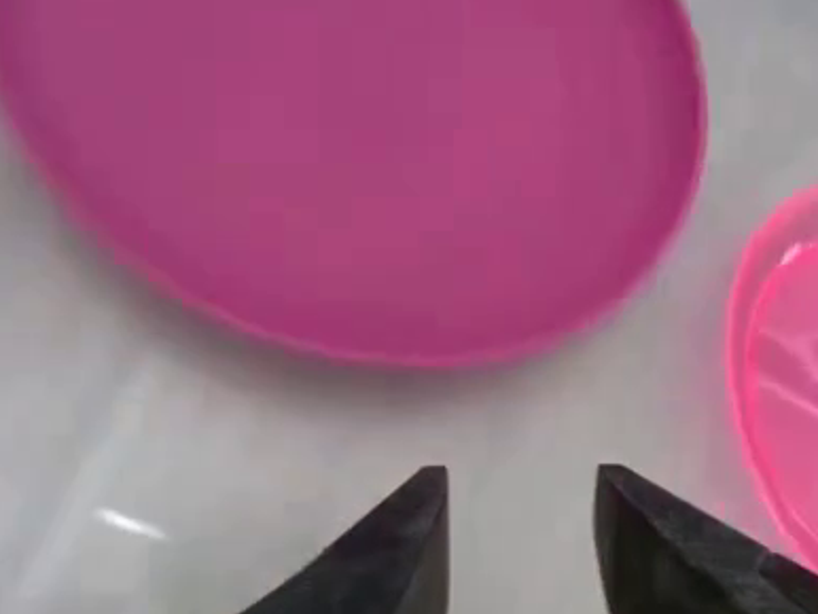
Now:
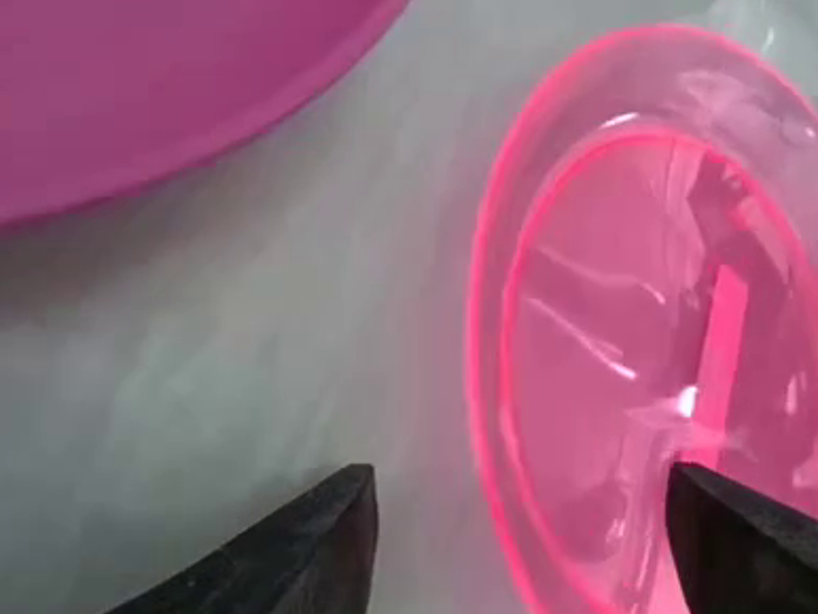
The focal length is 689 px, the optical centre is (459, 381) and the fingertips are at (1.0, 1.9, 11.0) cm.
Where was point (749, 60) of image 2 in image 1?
out of view
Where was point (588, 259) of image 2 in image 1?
[800, 335]
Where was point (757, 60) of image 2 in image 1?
out of view
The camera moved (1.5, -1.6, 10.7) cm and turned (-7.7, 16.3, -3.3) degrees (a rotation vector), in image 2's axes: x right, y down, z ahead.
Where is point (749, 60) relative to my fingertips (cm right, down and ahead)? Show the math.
In image 1: out of view, so can't triangulate
Depth ≈ 18.6 cm
Right of the camera ≈ 7.9 cm
Down from the camera ≈ -8.8 cm
From the fingertips = (right, down, depth) - fingertips = (7.9, -8.8, 18.6) - (1.0, 1.9, 11.0) = (6.9, -10.7, 7.6) cm
Would closing now pinch that exact spot? no
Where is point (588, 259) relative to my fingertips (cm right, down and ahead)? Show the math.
In image 1: (800, 335)
Lens distortion: too large to triangulate
Depth ≈ 14.5 cm
Right of the camera = (x - centre x) * depth / focal length = (588 - 459) * 14.5 / 689 = 2.7 cm
Down from the camera = (y - centre y) * depth / focal length = (259 - 381) * 14.5 / 689 = -2.6 cm
From the fingertips = (right, down, depth) - fingertips = (2.7, -2.6, 14.5) - (1.0, 1.9, 11.0) = (1.7, -4.5, 3.5) cm
Would closing now pinch that exact spot? no
